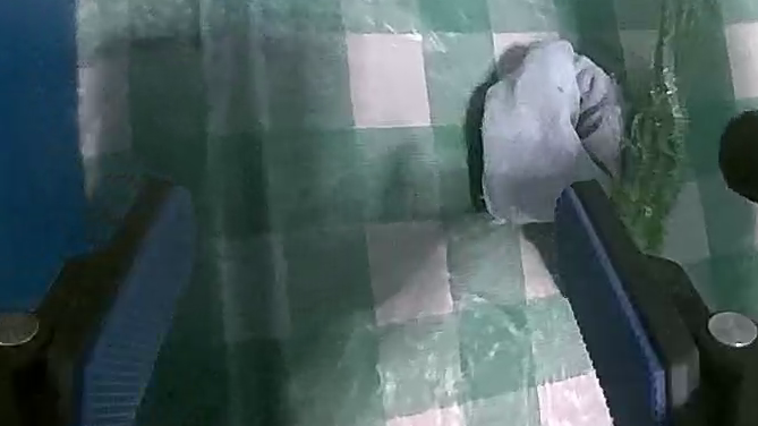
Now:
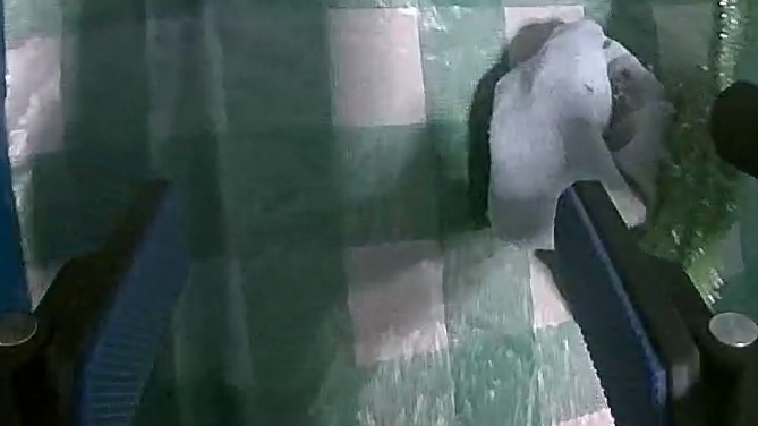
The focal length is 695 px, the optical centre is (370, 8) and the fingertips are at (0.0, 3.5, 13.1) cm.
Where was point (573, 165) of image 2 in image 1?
[553, 153]
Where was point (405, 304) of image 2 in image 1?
[415, 274]
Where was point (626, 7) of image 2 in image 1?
[596, 33]
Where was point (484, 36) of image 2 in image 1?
[476, 57]
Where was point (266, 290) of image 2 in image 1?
[302, 263]
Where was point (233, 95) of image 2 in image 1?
[275, 104]
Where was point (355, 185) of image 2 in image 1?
[373, 175]
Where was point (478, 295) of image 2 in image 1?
[477, 268]
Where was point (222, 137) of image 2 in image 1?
[266, 138]
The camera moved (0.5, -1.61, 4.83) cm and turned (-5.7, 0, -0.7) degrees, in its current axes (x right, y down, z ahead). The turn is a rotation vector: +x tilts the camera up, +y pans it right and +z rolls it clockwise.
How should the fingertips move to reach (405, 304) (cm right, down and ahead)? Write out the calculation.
In image 1: (415, 274)
Lens distortion: noticeable, but triangulation still works here
Corrected for the turn = (415, 274) rotated by (5.7, 0, 0.7) degrees = (411, 198)
Shift in y = 198 - 304 = -106 px
Pixels from centre = 198 - 8 = 190 px
Depth = (focal length * move down - pixels from centre * move ahead) / shift = (695 * (-1.61) - 190 * 4.83) / (-106) = (-1118.95 - 917.7) / (-106) = -2036.65 / (-106) = 19.2 cm
Right of the camera ≈ 1.0 cm
Down from the camera ≈ 8.7 cm
Offset = (right, down, depth) - fingertips = (1.0, 8.7, 19.2) - (0.0, 3.5, 13.1) = (1.0, 5.2, 6.1) cm
If I closed now, would that point be between the fingertips? no
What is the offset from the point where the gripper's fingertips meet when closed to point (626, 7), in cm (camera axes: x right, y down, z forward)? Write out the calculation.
In image 1: (596, 33)
Lens distortion: small
Corrected for the turn = (596, 33) rotated by (5.7, 0, 0.7) degrees = (596, -33)
Shift in y = -33 - 7 = -40 px
Pixels from centre = -33 - 8 = -41 px
Depth = (focal length * move down - pixels from centre * move ahead) / shift = (695 * (-1.61) - (-41) * 4.83) / (-40) = (-1118.95 - (-198.03)) / (-40) = -920.92 / (-40) = 23.0 cm
Right of the camera ≈ 8.9 cm
Down from the camera ≈ 0.0 cm
Offset = (right, down, depth) - fingertips = (8.9, 0.0, 23.0) - (0.0, 3.5, 13.1) = (8.9, -3.5, 9.9) cm
If I closed now, would that point be between the fingertips? no
